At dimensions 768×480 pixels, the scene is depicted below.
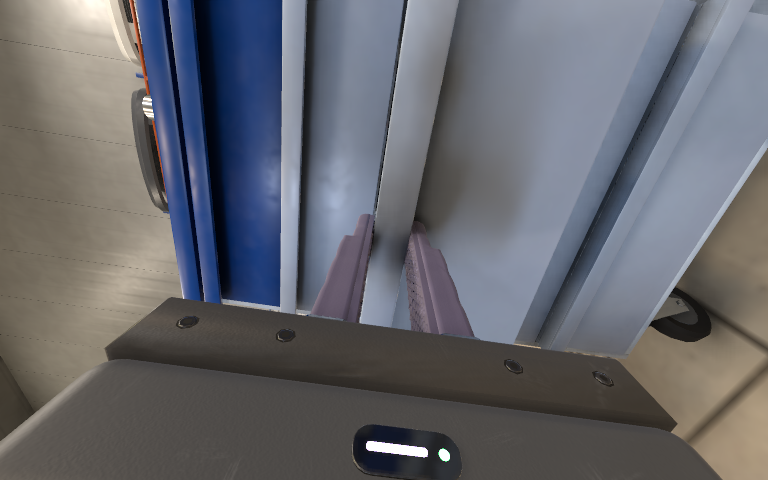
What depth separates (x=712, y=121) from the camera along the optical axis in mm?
337

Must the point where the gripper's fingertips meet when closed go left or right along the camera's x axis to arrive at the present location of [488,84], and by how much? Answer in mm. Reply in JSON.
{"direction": "right", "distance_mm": 60}

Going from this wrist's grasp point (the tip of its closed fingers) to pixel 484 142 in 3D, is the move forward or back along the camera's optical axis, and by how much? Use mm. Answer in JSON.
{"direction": "back", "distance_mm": 24}

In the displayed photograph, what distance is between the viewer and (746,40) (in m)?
0.305

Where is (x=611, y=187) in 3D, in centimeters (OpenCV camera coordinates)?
(30.5, -7.0, 37.4)

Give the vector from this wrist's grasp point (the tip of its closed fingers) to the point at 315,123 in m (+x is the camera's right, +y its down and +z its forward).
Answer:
(-0.090, -0.140, 0.142)

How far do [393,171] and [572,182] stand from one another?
0.128 m

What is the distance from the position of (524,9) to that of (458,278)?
0.575ft

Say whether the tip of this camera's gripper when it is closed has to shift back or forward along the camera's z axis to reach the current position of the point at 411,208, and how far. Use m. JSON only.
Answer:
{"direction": "back", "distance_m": 0.036}

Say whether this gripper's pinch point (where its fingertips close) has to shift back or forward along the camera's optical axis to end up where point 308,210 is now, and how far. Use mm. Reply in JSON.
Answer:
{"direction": "forward", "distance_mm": 187}

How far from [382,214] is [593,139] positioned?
146 millimetres

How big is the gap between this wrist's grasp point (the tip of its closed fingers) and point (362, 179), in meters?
0.187

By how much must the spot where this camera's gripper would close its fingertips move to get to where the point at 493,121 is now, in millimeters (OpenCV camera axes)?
(66, -71, -29)

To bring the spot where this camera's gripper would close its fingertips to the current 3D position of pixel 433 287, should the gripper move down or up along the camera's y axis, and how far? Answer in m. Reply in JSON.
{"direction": "down", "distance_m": 0.026}

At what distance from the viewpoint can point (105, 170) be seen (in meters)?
4.479

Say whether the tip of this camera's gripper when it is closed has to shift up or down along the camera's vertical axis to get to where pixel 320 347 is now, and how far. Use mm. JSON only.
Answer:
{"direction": "down", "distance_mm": 32}

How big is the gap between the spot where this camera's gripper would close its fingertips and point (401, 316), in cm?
8.0

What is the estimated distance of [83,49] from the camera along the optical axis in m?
3.774

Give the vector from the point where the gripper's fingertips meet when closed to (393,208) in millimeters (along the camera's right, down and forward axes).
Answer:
(2, -14, -35)

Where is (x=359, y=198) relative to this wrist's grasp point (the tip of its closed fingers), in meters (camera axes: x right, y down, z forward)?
(-0.038, -0.052, 0.178)
